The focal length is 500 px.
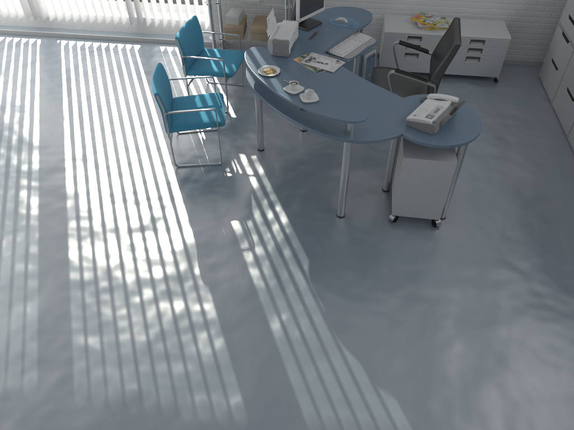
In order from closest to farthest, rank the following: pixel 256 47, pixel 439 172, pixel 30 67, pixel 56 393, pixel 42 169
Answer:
pixel 56 393 < pixel 439 172 < pixel 256 47 < pixel 42 169 < pixel 30 67

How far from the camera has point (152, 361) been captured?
291cm

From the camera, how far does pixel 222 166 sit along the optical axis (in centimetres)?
422

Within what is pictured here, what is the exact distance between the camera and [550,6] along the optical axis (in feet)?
16.6

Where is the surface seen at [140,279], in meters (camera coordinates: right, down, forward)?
(-0.99, 0.44, 3.34)

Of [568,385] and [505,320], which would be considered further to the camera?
[505,320]

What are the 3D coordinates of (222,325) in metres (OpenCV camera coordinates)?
(-0.40, 0.68, 3.09)

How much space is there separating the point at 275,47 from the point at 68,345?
263 cm

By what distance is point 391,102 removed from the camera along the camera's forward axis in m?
3.52

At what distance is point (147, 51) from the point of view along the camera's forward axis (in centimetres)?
572

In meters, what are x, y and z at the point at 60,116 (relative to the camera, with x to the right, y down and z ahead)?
(-2.17, -0.94, 4.76)

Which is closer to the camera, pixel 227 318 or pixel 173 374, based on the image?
pixel 173 374

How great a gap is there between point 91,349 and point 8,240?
1.23 m

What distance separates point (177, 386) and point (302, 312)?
869mm

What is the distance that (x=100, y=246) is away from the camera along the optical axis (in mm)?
3560

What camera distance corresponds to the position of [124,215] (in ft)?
12.4

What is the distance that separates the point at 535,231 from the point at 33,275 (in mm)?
3570

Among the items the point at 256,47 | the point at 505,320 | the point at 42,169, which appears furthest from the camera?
the point at 42,169

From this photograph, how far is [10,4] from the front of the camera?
5.94 metres

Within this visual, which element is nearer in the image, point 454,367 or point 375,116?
point 454,367

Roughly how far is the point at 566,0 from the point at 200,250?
444 centimetres

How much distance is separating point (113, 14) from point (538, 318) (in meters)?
5.40

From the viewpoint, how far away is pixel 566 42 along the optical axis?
468 cm
